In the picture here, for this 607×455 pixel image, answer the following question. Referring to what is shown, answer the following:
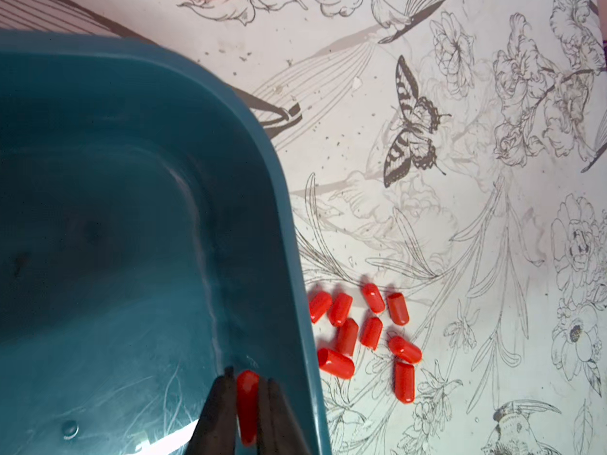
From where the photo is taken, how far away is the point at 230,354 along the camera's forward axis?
0.512ft

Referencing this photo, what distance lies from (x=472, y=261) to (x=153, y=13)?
27.1cm

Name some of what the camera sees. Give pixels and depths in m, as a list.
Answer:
- dark teal storage box [287,238]: 0.105 m

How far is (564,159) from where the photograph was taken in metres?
0.371

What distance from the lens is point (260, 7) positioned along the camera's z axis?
17.1 centimetres

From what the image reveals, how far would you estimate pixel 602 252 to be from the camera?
0.419m

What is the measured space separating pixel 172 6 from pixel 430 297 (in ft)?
0.771

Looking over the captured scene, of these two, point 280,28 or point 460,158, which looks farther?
point 460,158

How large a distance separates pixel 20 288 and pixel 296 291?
105 mm

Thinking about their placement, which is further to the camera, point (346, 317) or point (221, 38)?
point (346, 317)

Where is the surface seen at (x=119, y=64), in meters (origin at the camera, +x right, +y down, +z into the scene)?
(-0.050, -0.042, 0.080)

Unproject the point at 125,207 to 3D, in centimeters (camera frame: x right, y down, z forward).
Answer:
(-7.8, -0.8, 13.1)

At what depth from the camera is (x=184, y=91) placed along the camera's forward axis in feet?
0.312

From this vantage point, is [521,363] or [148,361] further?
[521,363]

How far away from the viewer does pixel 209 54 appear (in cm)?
15.4

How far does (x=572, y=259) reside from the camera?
0.378 meters

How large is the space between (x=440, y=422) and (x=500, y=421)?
0.076 metres

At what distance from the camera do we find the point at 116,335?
0.129 meters
